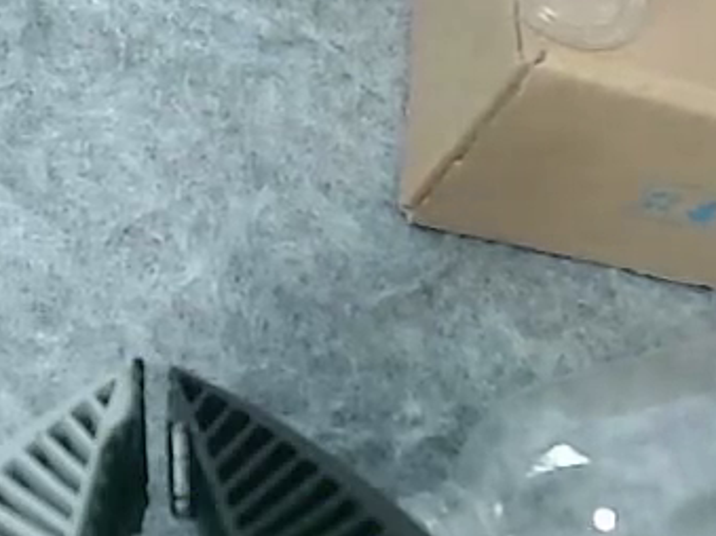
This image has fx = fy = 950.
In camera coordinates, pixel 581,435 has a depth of 16.5cm.
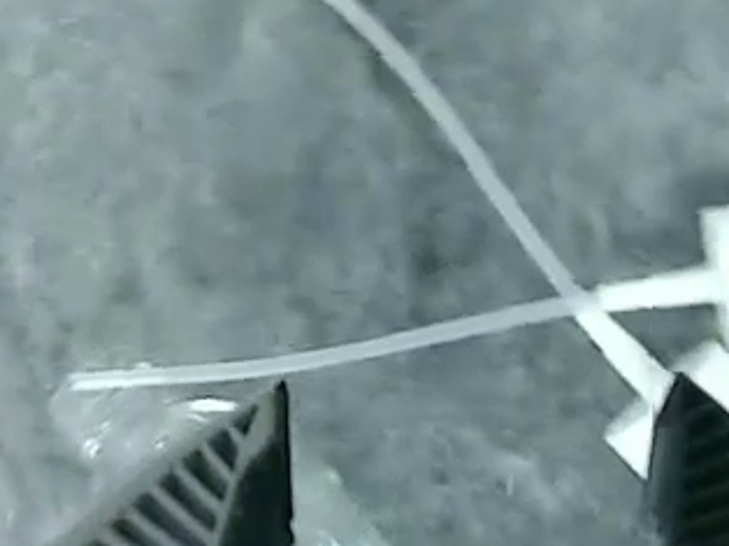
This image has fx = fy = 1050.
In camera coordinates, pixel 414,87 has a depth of 17.6cm.
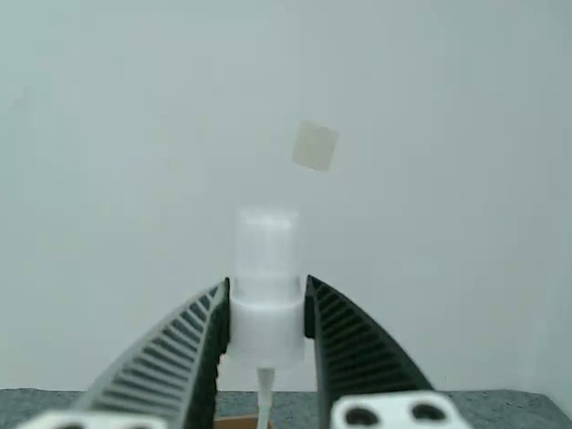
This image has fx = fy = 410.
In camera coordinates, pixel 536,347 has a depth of 90.2cm.
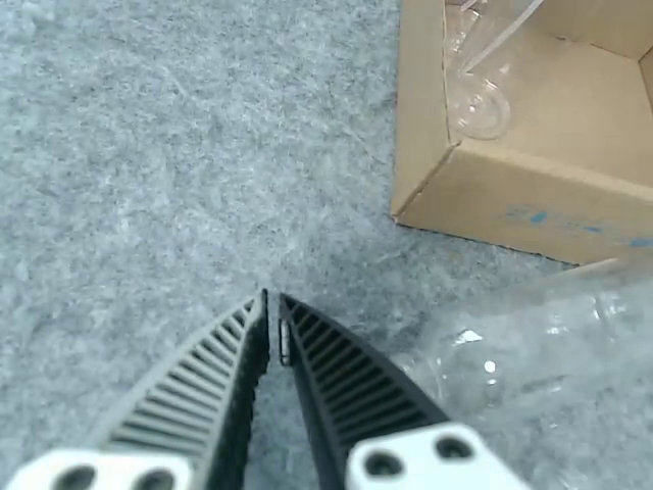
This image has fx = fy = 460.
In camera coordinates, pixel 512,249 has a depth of 19.5cm.
